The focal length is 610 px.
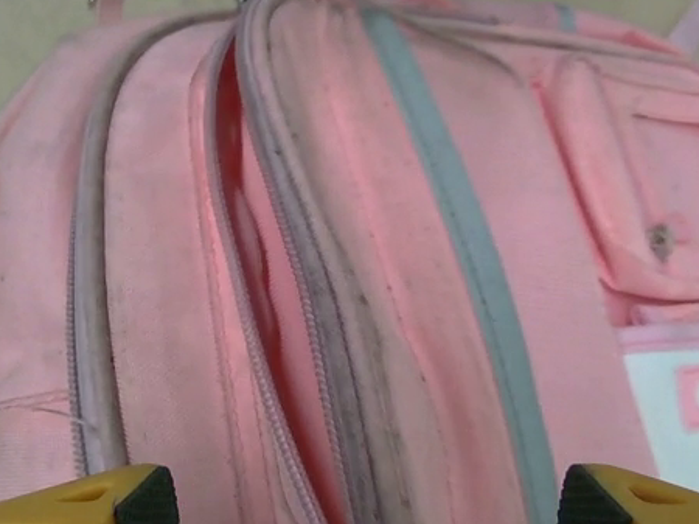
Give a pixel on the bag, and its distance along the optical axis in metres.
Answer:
[493,213], 0.199 metres

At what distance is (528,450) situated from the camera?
161 millimetres

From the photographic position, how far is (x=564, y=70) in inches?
10.58

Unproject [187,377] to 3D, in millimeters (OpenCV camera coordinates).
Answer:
(-37, 26, 140)

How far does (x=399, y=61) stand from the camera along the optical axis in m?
0.19

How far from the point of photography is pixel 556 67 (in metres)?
0.27

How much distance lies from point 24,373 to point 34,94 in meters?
0.09

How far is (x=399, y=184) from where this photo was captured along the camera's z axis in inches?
6.82

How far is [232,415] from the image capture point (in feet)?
0.46

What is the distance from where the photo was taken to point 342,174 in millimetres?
165

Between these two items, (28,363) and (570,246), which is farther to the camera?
(570,246)

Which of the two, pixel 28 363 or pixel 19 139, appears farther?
pixel 19 139

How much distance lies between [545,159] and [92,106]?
0.16 meters

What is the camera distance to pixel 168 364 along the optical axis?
0.461 feet

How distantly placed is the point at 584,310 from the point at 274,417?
12.7cm

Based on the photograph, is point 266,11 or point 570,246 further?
point 570,246

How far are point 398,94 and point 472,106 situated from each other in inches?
1.72

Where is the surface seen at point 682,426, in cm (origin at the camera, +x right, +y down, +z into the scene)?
(12.7, 6.3, 22.8)
